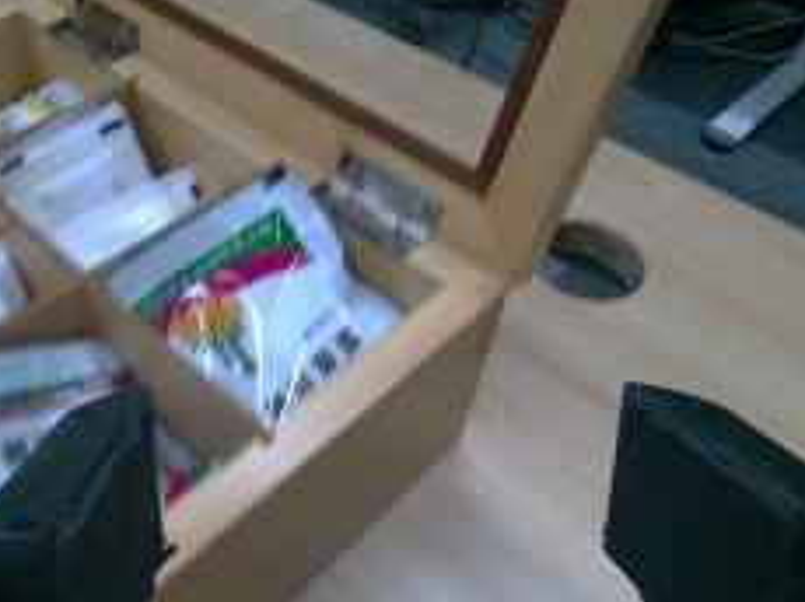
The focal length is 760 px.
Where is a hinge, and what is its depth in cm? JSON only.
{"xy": [369, 197], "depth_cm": 22.5}
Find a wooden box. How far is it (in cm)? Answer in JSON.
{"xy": [257, 82], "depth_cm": 24.1}
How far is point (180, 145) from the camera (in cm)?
25.9
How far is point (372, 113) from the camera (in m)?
0.225
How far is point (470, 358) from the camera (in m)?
0.217
